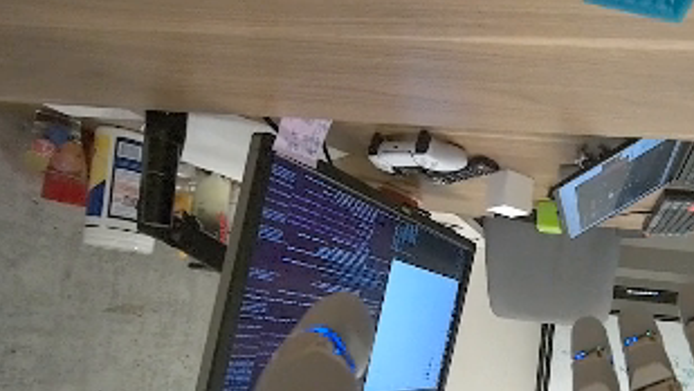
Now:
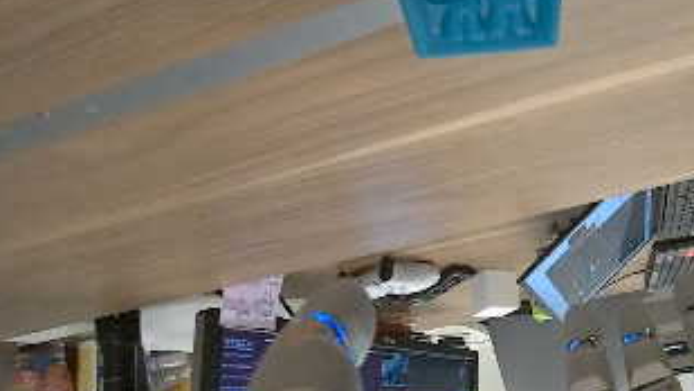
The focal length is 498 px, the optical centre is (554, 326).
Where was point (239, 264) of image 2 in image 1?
[313, 100]
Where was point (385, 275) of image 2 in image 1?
[421, 147]
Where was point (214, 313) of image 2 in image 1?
[269, 139]
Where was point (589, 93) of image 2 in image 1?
[671, 49]
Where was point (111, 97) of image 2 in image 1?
out of view
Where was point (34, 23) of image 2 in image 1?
out of view
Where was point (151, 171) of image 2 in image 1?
[292, 2]
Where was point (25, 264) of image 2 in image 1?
[130, 44]
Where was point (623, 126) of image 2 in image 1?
[686, 83]
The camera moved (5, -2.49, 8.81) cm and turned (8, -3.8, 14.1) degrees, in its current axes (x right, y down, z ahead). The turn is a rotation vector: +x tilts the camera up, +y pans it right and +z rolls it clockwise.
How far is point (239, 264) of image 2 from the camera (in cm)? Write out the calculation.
In image 1: (313, 100)
Lens distortion: small, but non-square pixels can throw off triangulation
Depth ≈ 50.0 cm
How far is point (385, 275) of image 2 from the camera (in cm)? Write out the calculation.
In image 1: (421, 147)
Lens distortion: small, but non-square pixels can throw off triangulation
Depth ≈ 74.3 cm
